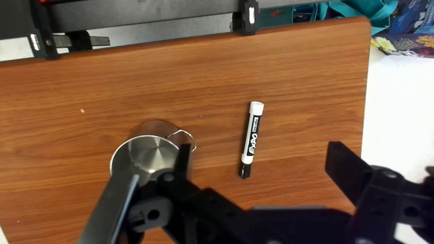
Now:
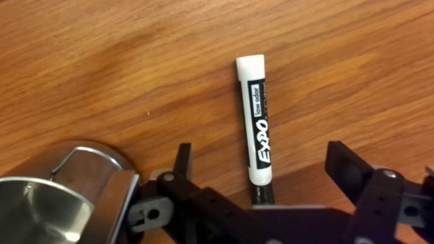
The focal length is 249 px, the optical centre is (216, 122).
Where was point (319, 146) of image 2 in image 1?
[278, 151]
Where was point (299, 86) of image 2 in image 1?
[276, 121]
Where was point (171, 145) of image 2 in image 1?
[206, 134]
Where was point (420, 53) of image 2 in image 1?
[336, 119]
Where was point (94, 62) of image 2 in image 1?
[182, 86]
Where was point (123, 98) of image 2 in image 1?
[191, 106]
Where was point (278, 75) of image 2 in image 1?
[267, 113]
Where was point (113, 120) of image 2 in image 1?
[182, 115]
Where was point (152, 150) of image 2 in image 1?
[197, 134]
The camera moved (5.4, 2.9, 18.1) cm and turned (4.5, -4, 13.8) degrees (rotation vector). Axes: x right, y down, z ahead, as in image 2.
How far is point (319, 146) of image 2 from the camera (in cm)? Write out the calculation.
In image 1: (278, 151)
Lens distortion: small
Without the rotation = (278, 151) rotated by (-4.5, 4, -13.8) degrees = (305, 153)
Shift in x = 305 - 319 = -14 px
Pixels from centre = 305 - 216 = 89 px
Depth = (focal length * move right - pixels from centre * move ahead) / shift = (249 * 5.4 - 89 * 18.1) / (-14) = (1344.6 - 1610.9) / (-14) = -266.3 / (-14) = 19.0 cm
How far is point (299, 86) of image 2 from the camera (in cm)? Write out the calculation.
In image 1: (276, 121)
Lens distortion: small
Without the rotation = (276, 121) rotated by (-4.5, 4, -13.8) degrees = (295, 124)
Shift in y = 124 - 86 = 38 px
Pixels from centre = 124 - 122 = 2 px
Depth = (focal length * move down - pixels from centre * move ahead) / shift = (249 * 2.9 - 2 * 18.1) / 38 = (722.1 - 36.2) / 38 = 685.9 / 38 = 18.1 cm
